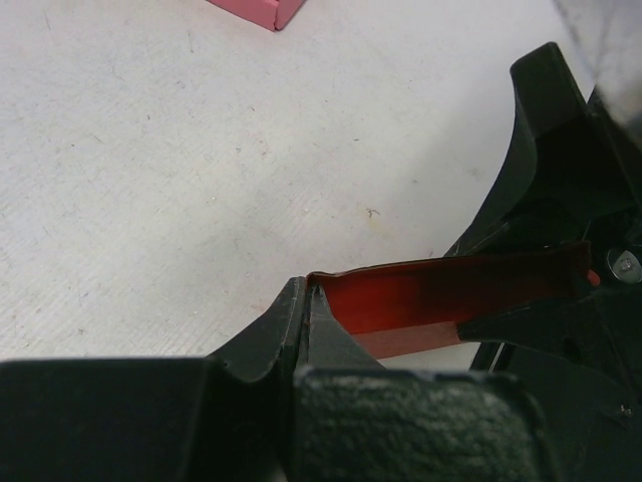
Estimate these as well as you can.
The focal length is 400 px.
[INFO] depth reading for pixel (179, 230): 23.9 cm
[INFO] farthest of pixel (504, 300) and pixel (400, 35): Pixel (400, 35)
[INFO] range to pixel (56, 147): 24.5 cm
